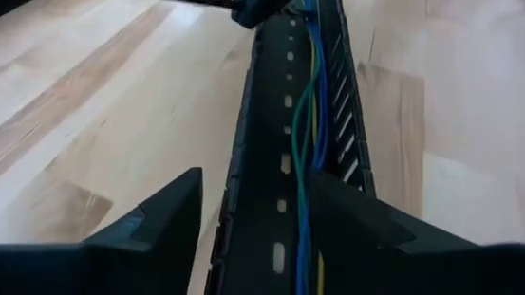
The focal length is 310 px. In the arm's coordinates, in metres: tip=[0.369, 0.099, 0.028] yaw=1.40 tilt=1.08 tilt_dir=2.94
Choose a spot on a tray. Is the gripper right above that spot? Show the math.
Tray: pixel (286, 134)
Where the gripper would land: (248, 213)
Gap right in the picture ≈ 0.020 m
Gap up in the picture ≈ 0.042 m
Picture right, in the arm's axes = (cos(yaw), sin(yaw)) = (cos(1.40), sin(1.40)) = (0.170, 0.985)
Picture up, in the arm's axes = (-sin(yaw), cos(yaw)) = (-0.985, 0.170)
Move = gap right * picture right + gap up * picture up = 0.020 * (0.170, 0.985) + 0.042 * (-0.985, 0.170) = (-0.038, 0.027) m
Goal = tip + move = (0.369, 0.099) + (-0.038, 0.027) = (0.331, 0.126) m
Length of the move = sqrt((-0.038)^2 + 0.027^2) = 0.047 m
Lined up (within 0.02 m)? 0.047 >= 0.02, so no
